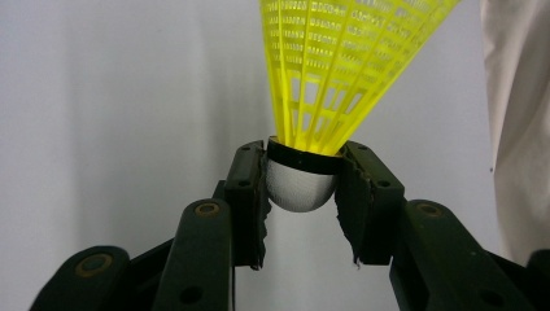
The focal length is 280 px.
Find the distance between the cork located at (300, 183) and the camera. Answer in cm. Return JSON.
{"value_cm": 9.3}
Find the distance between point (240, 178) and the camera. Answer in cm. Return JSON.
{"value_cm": 8.2}
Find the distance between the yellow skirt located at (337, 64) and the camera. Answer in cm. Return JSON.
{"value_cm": 7.7}
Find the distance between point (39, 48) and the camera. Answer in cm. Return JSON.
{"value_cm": 16.8}
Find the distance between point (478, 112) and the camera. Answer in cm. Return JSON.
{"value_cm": 18.7}
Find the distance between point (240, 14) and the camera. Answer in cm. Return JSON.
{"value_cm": 17.7}
